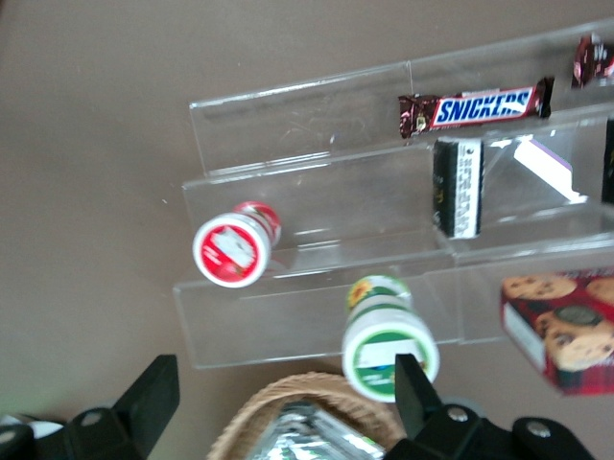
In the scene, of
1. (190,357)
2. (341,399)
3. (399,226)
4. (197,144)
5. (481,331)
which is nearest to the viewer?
(481,331)

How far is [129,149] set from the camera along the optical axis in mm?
436

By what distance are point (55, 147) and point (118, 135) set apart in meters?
0.084

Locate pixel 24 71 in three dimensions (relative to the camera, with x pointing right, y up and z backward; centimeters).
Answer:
(-33.2, 18.5, -42.5)

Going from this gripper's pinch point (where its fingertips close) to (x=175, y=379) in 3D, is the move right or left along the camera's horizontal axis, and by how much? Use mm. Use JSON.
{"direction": "left", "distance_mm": 41}

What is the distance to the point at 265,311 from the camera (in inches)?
12.17

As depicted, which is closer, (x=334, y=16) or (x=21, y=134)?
(x=334, y=16)

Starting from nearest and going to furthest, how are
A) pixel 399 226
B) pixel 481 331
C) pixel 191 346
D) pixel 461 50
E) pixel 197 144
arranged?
pixel 481 331, pixel 191 346, pixel 399 226, pixel 461 50, pixel 197 144

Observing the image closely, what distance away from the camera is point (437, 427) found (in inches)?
3.57

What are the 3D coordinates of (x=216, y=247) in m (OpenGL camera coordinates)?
(-0.070, -0.013, -0.273)

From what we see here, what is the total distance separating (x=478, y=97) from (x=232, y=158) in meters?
0.265

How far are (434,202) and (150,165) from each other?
1.070ft

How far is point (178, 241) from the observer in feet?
1.507

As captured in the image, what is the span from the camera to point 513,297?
259mm

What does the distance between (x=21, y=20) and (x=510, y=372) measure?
28.04 inches

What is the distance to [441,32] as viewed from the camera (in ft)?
1.245

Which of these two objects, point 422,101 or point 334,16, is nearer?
point 422,101

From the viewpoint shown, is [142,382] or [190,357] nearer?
[142,382]

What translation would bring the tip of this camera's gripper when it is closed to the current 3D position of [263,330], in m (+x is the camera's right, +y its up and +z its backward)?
(-0.031, -0.031, -0.157)

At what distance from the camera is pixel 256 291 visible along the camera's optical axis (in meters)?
0.307

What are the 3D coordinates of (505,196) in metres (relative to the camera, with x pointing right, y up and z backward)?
(0.212, 0.037, -0.402)

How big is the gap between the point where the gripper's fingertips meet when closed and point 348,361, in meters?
0.075

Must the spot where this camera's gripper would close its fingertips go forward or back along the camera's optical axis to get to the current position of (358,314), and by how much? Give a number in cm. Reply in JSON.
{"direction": "forward", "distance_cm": 8.1}

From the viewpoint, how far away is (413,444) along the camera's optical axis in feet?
0.259

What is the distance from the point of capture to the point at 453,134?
372 millimetres

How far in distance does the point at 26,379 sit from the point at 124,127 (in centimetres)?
39.8

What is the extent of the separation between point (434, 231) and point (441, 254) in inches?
2.31
